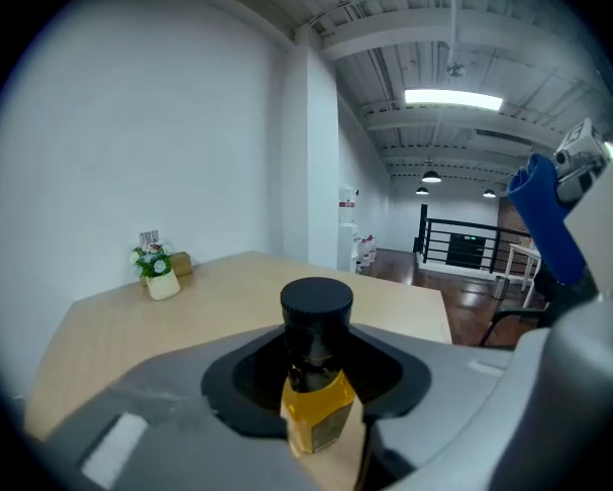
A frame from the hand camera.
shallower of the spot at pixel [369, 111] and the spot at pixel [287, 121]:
The spot at pixel [287, 121].
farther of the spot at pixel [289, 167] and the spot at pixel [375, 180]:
The spot at pixel [375, 180].
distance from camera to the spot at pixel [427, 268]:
7.9 feet.
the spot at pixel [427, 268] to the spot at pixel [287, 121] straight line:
10.3 feet.
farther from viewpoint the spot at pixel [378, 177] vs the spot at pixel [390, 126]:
The spot at pixel [378, 177].
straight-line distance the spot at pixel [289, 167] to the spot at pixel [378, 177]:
11.1 feet.
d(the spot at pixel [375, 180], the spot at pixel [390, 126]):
4.3 feet.
